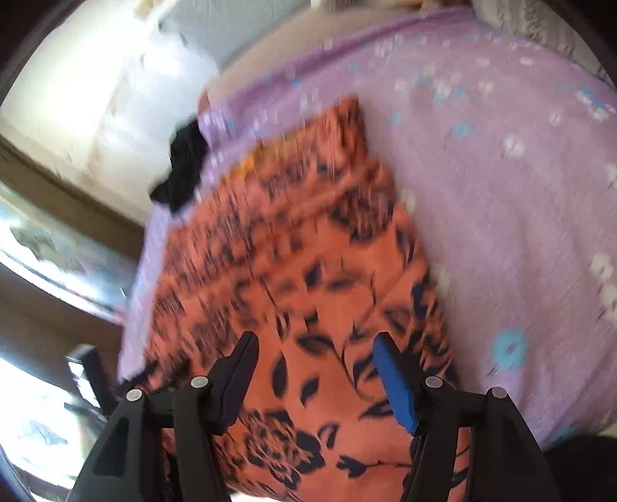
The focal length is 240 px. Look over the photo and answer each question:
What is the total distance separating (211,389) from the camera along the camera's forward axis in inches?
2.84

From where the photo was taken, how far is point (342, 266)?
0.583 feet

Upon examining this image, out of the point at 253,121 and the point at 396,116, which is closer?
the point at 396,116

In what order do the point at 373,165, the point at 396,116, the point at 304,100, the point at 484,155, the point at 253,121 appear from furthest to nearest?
the point at 253,121 > the point at 304,100 > the point at 396,116 > the point at 373,165 > the point at 484,155

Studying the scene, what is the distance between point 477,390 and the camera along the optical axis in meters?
0.092

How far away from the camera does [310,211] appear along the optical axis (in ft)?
0.717

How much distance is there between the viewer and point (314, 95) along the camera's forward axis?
0.394m

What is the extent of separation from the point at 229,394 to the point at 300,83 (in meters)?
0.615

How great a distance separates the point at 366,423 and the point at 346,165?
0.204 meters

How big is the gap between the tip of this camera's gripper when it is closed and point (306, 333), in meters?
0.043

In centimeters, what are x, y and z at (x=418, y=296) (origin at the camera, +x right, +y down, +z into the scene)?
(6.1, 1.4, 12.7)

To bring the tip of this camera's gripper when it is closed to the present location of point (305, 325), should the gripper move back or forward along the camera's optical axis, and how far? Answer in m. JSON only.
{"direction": "forward", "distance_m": 0.045}

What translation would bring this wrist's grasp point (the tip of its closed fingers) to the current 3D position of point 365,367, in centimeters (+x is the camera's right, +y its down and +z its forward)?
(3.1, 2.2, 0.5)

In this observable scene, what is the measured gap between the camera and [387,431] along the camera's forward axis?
0.361ft

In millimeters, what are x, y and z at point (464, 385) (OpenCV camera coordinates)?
(82, 61, 98)

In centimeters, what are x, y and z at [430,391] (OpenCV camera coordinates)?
(4.1, 4.2, 6.8)

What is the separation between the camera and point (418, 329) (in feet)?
0.396

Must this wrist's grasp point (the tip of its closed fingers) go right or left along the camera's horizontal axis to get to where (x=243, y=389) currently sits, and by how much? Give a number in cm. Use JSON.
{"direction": "left", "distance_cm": 3.1}

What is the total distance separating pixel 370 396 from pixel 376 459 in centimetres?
4.3

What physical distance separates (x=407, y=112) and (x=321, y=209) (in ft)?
0.534

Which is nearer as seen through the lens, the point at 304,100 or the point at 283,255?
the point at 283,255

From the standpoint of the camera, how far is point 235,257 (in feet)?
0.896

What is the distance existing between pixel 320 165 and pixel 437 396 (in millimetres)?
231

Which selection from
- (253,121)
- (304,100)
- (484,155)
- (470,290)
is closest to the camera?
(470,290)

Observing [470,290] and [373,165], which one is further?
[373,165]

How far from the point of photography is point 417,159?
18.1 centimetres

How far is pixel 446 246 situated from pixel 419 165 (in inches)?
3.41
